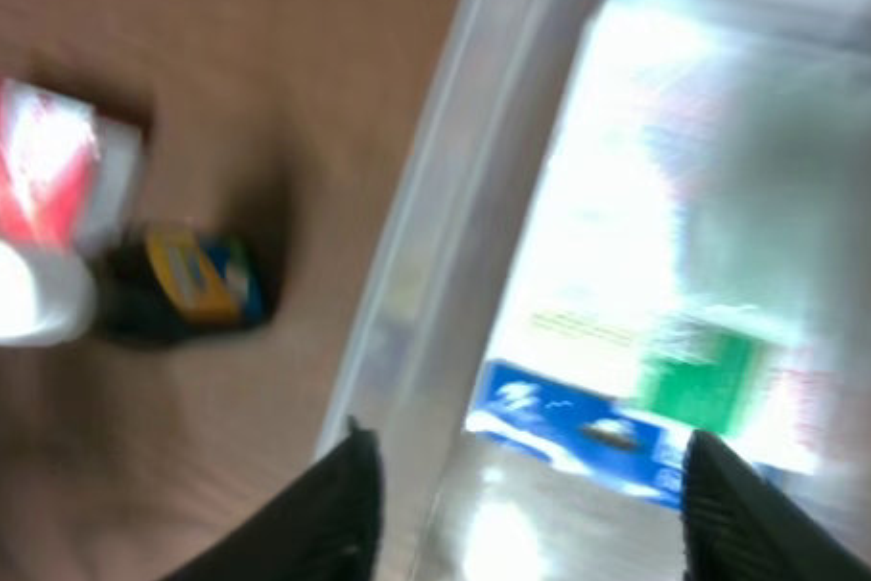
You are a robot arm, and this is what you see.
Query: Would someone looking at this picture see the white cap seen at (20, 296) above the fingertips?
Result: yes
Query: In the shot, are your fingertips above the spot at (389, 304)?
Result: no
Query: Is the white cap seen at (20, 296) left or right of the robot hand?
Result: left
